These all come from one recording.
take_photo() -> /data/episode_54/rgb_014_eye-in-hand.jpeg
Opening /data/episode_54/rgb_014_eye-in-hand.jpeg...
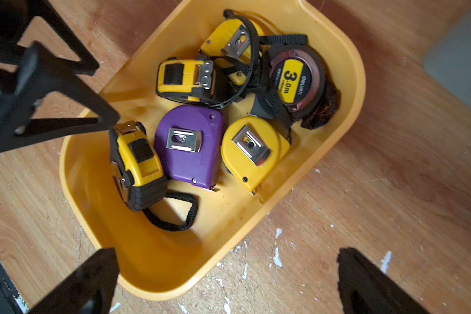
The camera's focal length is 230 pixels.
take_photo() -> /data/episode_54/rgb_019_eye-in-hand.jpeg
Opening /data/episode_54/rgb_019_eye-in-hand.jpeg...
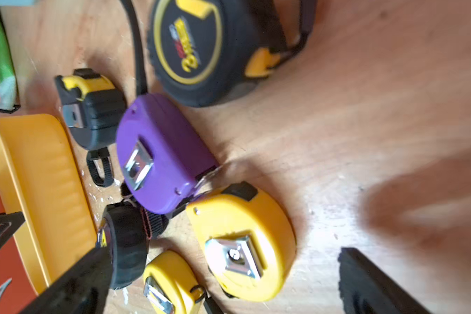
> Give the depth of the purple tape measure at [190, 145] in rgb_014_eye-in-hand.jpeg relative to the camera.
21.9 centimeters
